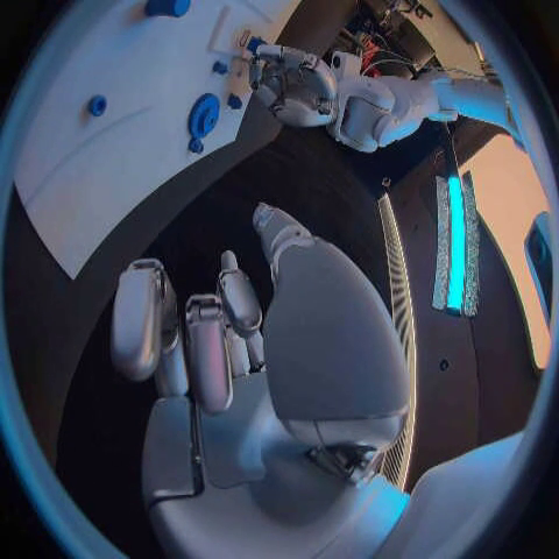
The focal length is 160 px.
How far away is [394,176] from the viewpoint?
201.3 cm

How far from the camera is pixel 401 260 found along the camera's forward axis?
59.04 inches

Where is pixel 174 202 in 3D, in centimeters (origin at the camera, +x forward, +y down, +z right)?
(26.7, -12.7, -20.5)

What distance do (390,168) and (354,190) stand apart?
1004mm

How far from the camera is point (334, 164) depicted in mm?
1790

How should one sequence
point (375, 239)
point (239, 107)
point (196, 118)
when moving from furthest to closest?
point (375, 239)
point (239, 107)
point (196, 118)

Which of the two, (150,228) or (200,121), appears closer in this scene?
(200,121)

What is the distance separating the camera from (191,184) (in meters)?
0.293

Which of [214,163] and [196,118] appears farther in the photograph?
[214,163]

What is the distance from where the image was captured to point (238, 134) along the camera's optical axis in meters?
0.331

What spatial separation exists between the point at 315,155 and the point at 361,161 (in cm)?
118.2

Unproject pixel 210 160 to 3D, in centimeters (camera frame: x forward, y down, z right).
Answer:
(30.0, -21.7, -14.6)

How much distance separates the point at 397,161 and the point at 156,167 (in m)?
3.093

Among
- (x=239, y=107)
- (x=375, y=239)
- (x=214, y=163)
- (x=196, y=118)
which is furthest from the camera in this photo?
(x=375, y=239)

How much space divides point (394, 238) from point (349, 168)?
111.3cm

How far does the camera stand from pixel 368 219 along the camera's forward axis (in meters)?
1.783

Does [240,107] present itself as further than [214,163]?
No

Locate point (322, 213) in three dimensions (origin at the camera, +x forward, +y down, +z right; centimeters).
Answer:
(125.6, -44.9, 39.8)

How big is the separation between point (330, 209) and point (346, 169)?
3.752 feet

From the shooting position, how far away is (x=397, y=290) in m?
1.392

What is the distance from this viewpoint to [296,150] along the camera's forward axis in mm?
1402

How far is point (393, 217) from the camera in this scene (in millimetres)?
1887

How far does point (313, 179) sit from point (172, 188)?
140.9cm
